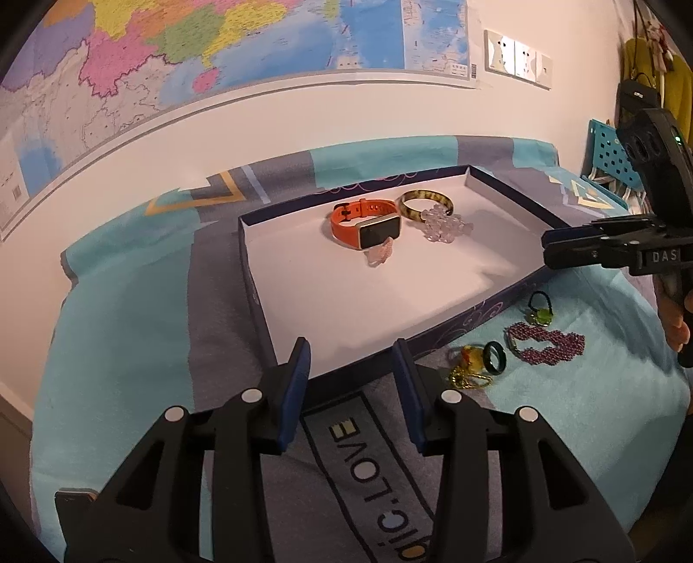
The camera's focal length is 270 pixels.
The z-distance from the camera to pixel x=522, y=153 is 443 mm.
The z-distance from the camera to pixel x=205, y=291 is 205 mm.
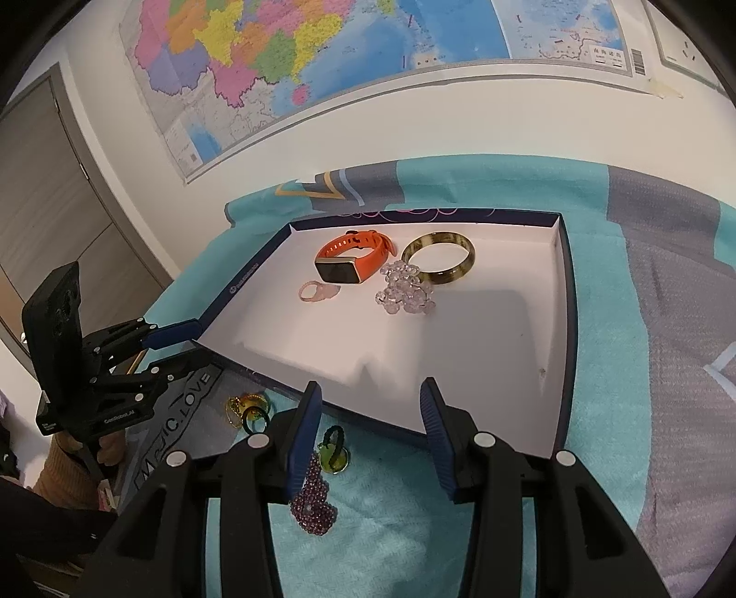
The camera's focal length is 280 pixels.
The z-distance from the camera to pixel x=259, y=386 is 202 mm.
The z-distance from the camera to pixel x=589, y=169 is 193 mm.
